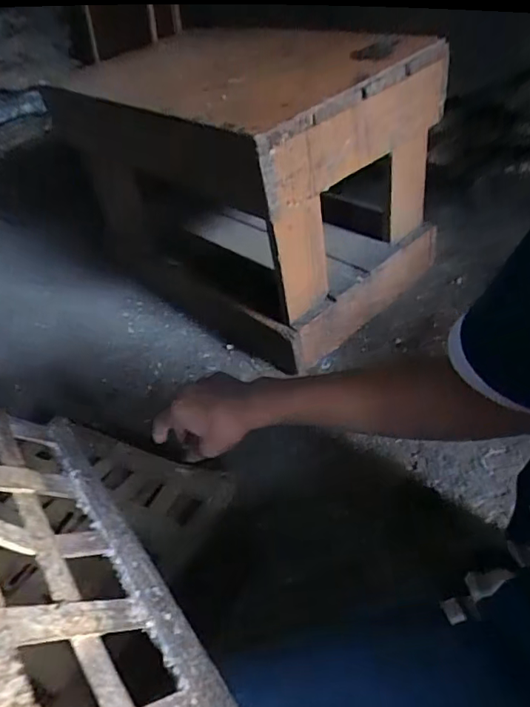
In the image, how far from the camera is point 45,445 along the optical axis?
0.492 m

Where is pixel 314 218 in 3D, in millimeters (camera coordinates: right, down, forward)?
(82, -221, 849)

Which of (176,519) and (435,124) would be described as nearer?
(176,519)

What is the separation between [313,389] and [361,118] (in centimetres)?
47.5

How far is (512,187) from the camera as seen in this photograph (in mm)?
1117

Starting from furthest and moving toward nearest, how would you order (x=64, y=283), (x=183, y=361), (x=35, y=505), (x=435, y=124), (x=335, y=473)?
(x=64, y=283) → (x=183, y=361) → (x=435, y=124) → (x=335, y=473) → (x=35, y=505)

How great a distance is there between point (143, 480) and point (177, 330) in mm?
431

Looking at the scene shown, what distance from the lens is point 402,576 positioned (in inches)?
25.06

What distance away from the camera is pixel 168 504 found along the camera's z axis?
2.252ft

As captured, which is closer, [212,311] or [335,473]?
[335,473]

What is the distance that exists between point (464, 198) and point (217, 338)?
1.880ft

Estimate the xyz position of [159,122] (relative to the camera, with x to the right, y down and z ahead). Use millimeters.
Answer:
(-177, -386, 865)

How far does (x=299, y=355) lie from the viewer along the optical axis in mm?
911

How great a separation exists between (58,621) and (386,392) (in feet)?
1.034

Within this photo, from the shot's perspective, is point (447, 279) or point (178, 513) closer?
point (178, 513)

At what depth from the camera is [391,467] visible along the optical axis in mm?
744

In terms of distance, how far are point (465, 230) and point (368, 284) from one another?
0.884 ft

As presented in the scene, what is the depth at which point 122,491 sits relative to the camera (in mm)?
716

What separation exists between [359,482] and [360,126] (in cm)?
52.2

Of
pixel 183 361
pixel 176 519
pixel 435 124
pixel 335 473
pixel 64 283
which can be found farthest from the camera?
pixel 64 283

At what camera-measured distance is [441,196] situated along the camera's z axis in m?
1.009

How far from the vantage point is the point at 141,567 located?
1.313 feet

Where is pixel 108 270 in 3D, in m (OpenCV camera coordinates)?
(-0.425, -0.224, 1.403)
